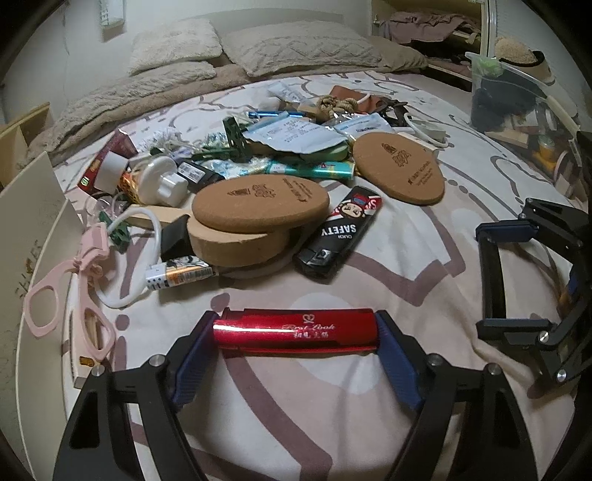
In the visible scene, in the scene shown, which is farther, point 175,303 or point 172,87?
point 172,87

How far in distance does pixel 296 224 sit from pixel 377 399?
10.1 centimetres

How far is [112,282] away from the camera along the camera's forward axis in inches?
5.44

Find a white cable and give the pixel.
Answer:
[121, 302]

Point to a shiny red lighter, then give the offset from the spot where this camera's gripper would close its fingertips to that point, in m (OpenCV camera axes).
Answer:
(281, 333), offset (-0.005, 0.002, -0.029)

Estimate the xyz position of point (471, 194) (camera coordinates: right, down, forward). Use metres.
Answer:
(0.187, -0.063, 0.180)

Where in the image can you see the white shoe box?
[33,222]

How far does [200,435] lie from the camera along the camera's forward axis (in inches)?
2.96

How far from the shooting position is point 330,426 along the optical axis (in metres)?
0.077

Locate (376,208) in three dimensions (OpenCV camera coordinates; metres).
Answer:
(0.060, -0.033, 0.155)

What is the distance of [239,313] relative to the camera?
0.110m

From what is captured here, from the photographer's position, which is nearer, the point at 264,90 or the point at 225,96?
the point at 264,90

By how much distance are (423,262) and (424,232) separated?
0.100 feet

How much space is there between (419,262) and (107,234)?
244 millimetres

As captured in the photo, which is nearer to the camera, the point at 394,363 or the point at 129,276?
the point at 394,363

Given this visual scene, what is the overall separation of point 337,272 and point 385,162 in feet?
0.397

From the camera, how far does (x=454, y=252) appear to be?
0.133 metres

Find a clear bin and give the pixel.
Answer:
[518,99]

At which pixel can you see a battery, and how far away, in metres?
[181,275], 0.122 metres

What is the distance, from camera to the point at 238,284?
0.134m

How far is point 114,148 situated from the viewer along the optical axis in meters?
0.189

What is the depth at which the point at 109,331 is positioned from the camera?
11.0cm
